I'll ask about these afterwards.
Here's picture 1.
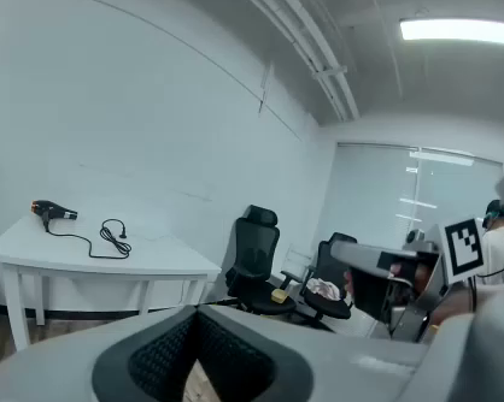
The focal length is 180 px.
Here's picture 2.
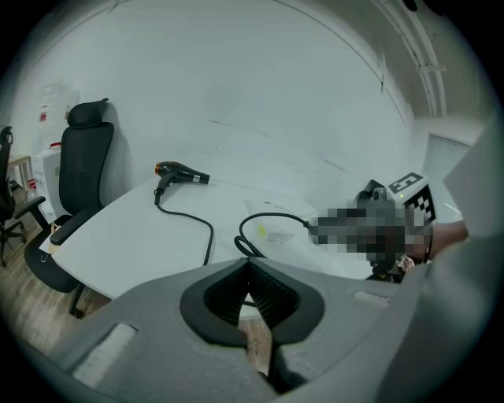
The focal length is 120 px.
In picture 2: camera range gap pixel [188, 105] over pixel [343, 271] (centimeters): 20.6
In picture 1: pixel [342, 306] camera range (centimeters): 182.8
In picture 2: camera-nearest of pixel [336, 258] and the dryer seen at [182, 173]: pixel [336, 258]
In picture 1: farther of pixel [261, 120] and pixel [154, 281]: pixel [261, 120]
